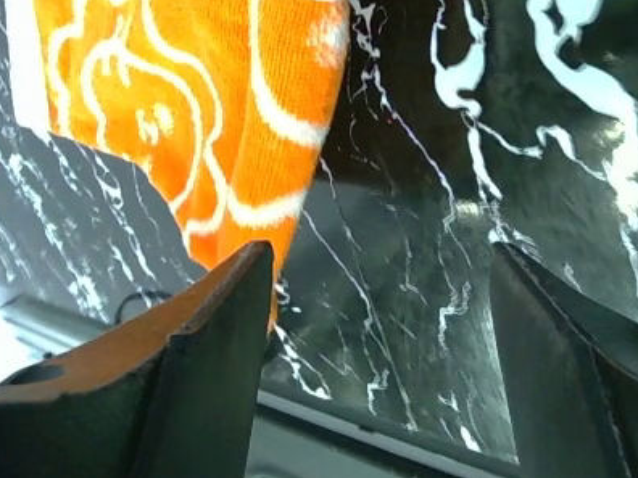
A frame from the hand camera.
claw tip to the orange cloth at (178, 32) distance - 15 centimeters
